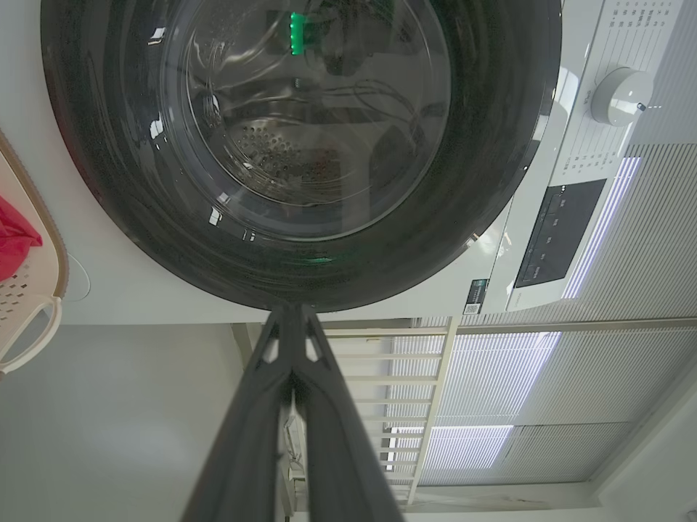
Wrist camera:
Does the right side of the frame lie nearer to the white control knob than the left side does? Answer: yes
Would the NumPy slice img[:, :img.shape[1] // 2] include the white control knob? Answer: no
